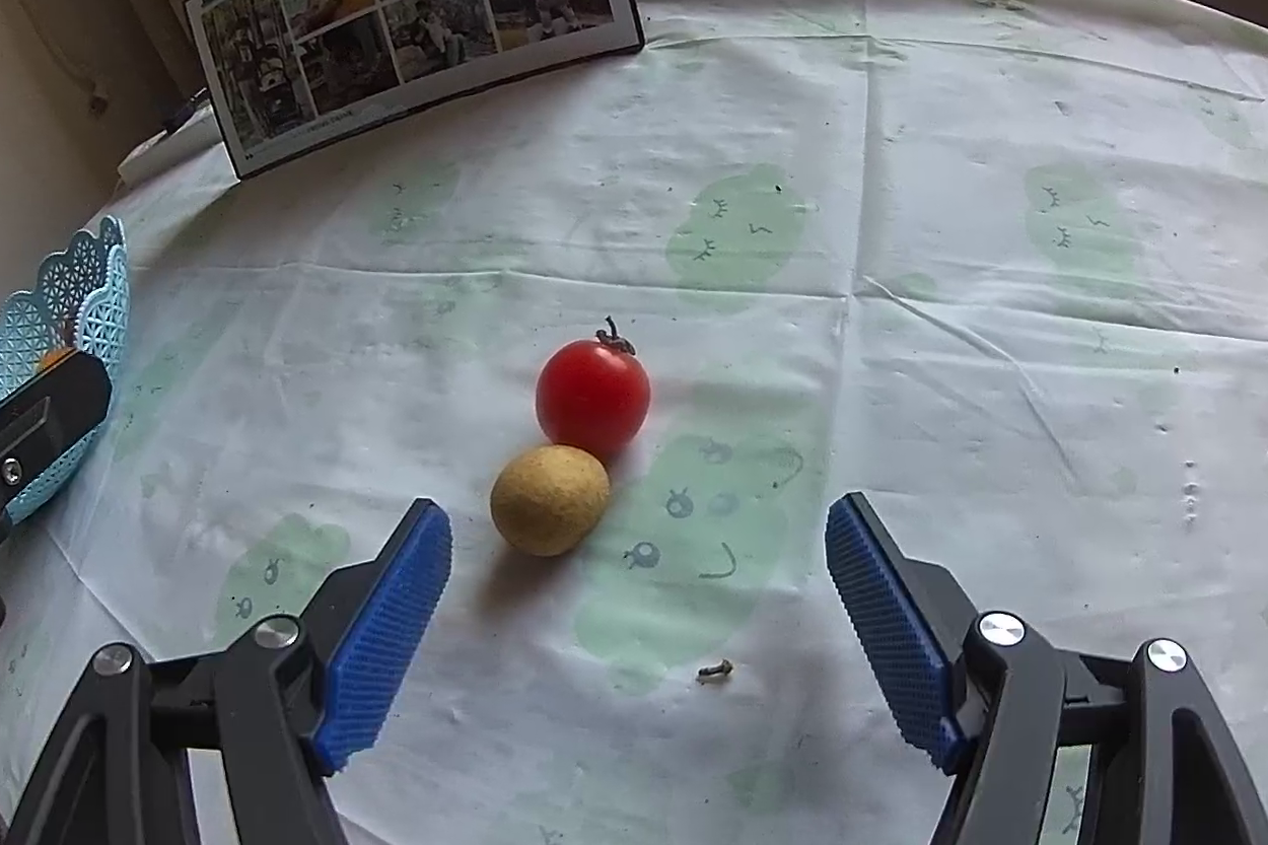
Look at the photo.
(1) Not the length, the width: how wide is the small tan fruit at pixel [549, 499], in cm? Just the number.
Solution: 2.8
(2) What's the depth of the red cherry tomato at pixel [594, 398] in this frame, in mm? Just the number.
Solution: 147
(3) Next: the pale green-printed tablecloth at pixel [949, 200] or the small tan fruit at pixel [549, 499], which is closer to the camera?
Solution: small tan fruit
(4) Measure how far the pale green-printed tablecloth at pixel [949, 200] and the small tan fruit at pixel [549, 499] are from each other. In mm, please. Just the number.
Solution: 162
